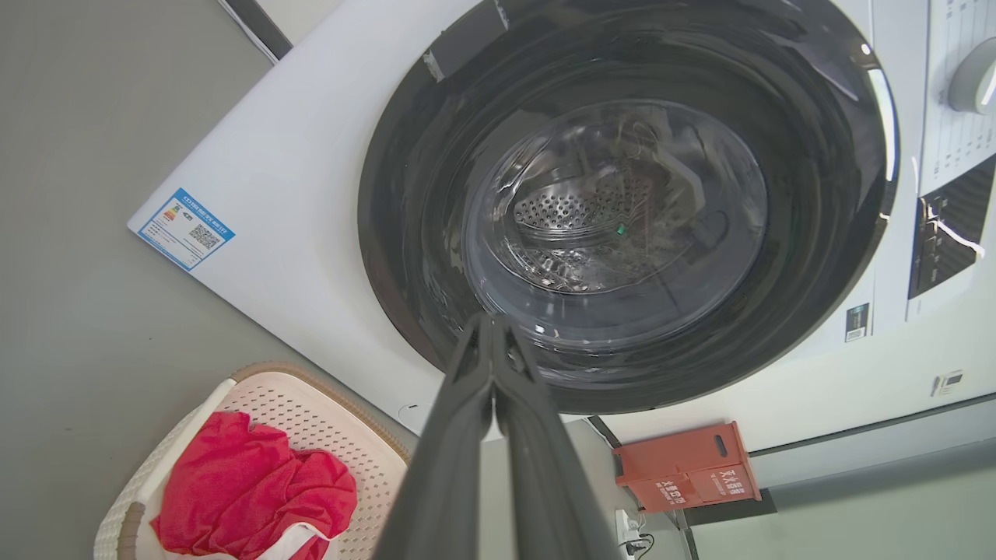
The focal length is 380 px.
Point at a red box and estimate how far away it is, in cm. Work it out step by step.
Position in the image: (685, 470)
Edges: (617, 476), (749, 460)
Size in pixels = √((749 - 617)² + (476 - 460)²) = 133 px
Real size ≈ 44.6 cm
Depth = focal length · real size / size in pixels = 380 · 44.6 / 133 = 127.4 cm
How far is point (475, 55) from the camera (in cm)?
26.6
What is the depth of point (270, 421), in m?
0.459
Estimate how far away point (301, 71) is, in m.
0.308
